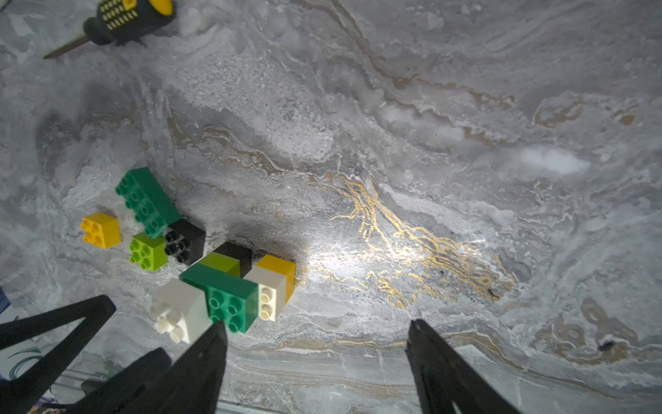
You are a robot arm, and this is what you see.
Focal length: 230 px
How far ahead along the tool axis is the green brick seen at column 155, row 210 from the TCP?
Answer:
14.4 cm.
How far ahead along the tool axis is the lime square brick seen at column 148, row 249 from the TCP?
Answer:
14.5 cm.
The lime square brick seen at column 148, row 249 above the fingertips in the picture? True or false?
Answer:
True.
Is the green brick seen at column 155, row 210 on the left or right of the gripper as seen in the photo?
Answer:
Left.
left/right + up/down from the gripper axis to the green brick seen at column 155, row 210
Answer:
17.1 cm left; 2.5 cm down.
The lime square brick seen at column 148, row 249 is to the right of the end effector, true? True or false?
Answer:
False.
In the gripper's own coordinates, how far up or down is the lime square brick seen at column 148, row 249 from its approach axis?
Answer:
7.1 cm down.
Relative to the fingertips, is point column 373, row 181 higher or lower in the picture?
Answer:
Higher.
